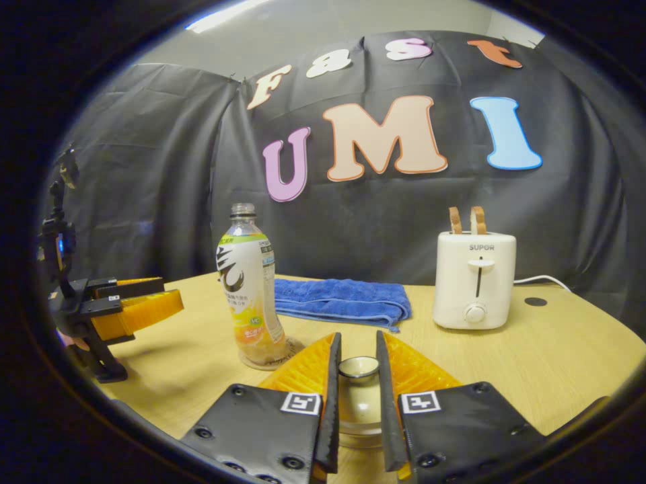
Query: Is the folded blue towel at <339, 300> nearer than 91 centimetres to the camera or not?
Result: Yep
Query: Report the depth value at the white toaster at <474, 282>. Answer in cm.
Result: About 26.2 centimetres
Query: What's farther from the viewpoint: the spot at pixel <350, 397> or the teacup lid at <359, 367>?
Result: The teacup lid at <359, 367>
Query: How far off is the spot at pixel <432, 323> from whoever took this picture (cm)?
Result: About 33.4 centimetres
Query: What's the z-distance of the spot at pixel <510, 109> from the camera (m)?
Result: About 0.354 metres
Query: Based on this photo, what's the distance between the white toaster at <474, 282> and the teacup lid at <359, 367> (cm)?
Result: About 26.3 centimetres
